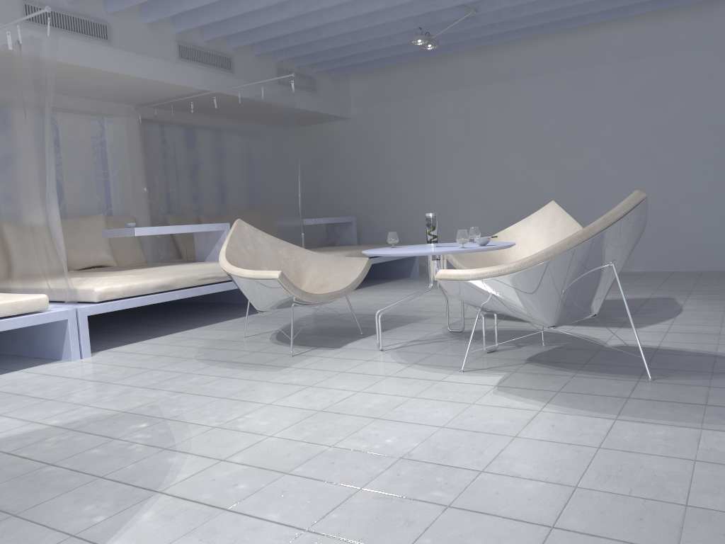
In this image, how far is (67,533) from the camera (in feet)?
4.96

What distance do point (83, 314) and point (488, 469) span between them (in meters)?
2.76

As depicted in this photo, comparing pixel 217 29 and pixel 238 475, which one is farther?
pixel 217 29

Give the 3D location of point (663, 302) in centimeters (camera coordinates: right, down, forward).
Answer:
(212, 21, 442)

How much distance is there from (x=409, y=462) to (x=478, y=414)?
0.48 m

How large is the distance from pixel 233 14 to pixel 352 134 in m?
3.06

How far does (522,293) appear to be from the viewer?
2.52 meters

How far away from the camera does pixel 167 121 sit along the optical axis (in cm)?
619

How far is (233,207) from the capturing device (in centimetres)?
584

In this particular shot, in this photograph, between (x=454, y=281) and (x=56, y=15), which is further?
(x=56, y=15)

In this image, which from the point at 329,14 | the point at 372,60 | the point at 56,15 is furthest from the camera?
the point at 372,60

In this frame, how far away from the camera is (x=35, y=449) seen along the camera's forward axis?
2.13 meters

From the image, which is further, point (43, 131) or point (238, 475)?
point (43, 131)

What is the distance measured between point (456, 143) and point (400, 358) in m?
4.71

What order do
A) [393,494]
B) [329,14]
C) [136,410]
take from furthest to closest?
[329,14] > [136,410] > [393,494]

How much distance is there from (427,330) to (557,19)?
366 centimetres

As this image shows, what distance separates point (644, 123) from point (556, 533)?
5.86 m

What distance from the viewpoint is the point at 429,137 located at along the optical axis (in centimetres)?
753

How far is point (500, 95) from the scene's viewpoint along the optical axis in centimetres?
703

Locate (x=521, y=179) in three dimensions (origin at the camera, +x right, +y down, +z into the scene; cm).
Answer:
(177, -103, 701)

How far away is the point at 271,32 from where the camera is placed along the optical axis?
5873 millimetres

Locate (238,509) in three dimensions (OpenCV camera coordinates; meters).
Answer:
(-0.31, 0.60, 1.58)

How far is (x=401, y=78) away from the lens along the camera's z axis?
7.65m
